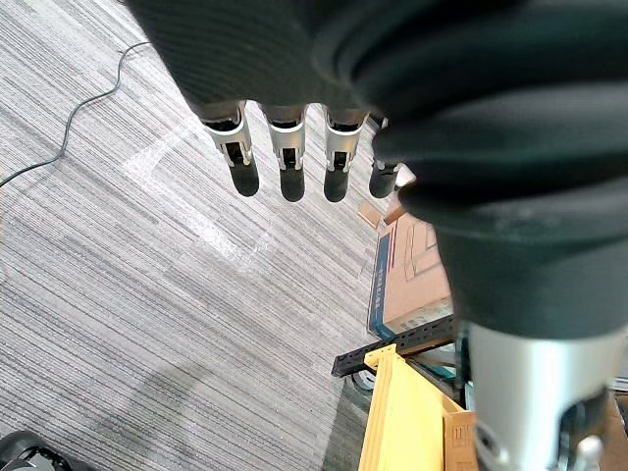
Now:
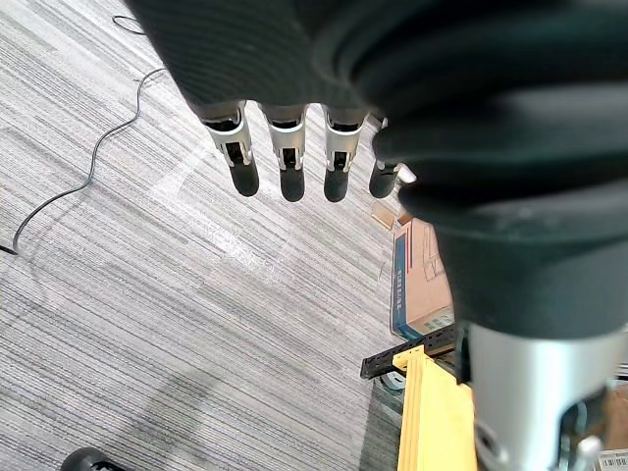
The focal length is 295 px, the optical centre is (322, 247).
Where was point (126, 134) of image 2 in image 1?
[102, 106]
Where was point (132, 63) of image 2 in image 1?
[117, 33]
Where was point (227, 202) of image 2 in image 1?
[205, 185]
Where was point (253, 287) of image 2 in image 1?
[226, 275]
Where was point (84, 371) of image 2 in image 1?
[29, 349]
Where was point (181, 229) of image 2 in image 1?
[152, 208]
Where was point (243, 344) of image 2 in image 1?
[209, 333]
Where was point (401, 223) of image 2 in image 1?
[387, 222]
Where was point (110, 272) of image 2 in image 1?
[68, 246]
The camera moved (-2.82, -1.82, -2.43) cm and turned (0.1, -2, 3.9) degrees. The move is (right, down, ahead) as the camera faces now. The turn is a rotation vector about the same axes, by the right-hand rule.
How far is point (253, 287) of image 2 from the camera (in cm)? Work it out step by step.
Same point in image 1: (226, 275)
Lens distortion: small
Corrected for the turn = (226, 275) rotated by (-0.1, 2, -3.9) degrees = (239, 281)
Shift in x = 239 - 253 = -14 px
Pixels from centre = 239 - 322 = -83 px
Depth = (focal length × move right - pixels from centre × move ahead) / shift = (295 × (-2.82) - (-83) × (-2.43)) / (-14) = (-831.9 - 201.69) / (-14) = -1033.59 / (-14) = 73.8 cm
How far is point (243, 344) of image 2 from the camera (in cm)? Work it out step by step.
Same point in image 1: (209, 333)
Lens distortion: small
Corrected for the turn = (209, 333) rotated by (-0.1, 2, -3.9) degrees = (227, 340)
Shift in x = 227 - 243 = -16 px
Pixels from centre = 227 - 322 = -95 px
Depth = (focal length × move right - pixels from centre × move ahead) / shift = (295 × (-2.82) - (-95) × (-2.43)) / (-16) = (-831.9 - 230.85) / (-16) = -1062.75 / (-16) = 66.4 cm
